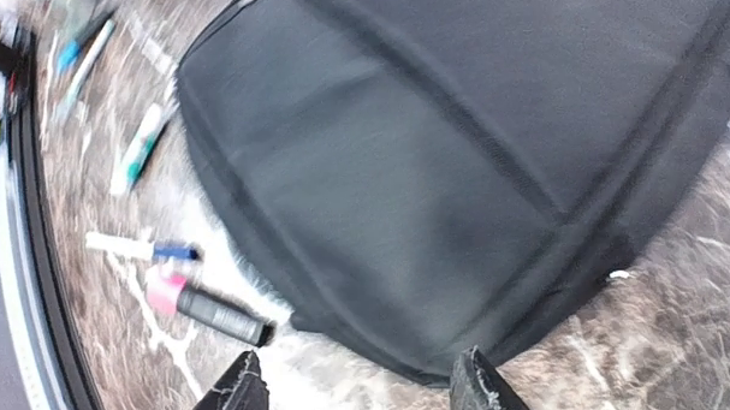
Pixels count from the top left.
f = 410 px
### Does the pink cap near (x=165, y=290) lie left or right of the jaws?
left

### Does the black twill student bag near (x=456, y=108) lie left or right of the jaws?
right

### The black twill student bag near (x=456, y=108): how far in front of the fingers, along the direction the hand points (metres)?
approx. 0.113 metres

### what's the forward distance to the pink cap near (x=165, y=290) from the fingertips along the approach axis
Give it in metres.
approx. 0.164 metres

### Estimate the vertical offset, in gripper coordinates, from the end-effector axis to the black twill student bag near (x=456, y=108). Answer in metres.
up 0.034 metres

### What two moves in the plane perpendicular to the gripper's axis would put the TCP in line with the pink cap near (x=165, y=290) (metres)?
left 0.156 metres and down 0.128 metres

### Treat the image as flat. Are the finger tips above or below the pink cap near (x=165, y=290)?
below

